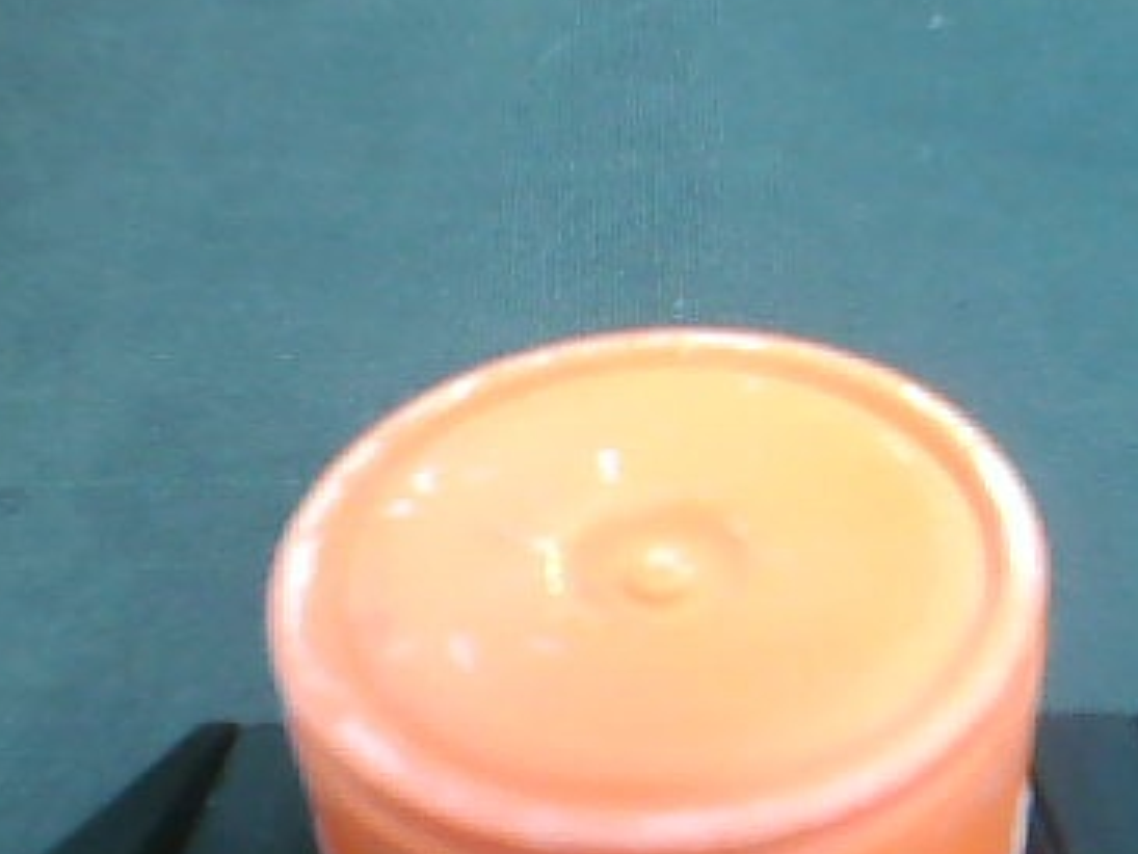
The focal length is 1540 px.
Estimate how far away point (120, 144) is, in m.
0.543
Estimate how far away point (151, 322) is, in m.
0.490
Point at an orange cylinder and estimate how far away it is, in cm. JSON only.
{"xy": [659, 621], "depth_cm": 8.6}
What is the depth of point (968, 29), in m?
0.593
